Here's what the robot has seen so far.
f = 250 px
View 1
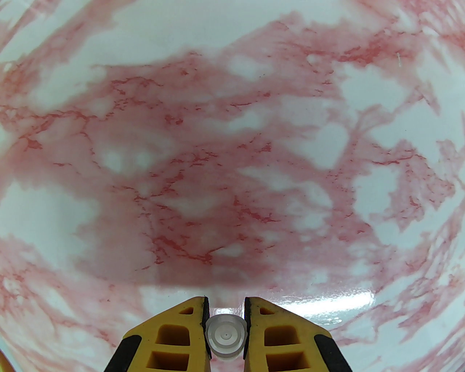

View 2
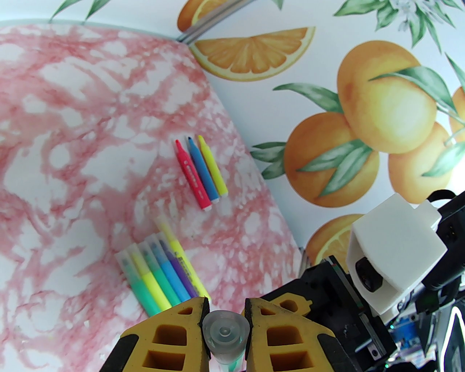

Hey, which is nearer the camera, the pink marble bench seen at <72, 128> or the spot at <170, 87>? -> the pink marble bench seen at <72, 128>
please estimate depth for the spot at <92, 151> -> 25.1 cm
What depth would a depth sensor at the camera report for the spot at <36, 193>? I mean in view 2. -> 17.7 cm
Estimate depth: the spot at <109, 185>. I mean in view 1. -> 10.2 cm
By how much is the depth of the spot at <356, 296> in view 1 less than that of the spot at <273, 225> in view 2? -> 48.7 cm
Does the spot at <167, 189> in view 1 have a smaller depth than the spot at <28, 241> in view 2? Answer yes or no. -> yes
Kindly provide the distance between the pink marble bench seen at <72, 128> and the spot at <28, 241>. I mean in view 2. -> 14.0 cm
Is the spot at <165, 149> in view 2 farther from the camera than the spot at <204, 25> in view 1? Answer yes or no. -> yes
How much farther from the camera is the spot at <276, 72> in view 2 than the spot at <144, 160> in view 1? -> 47.5 cm
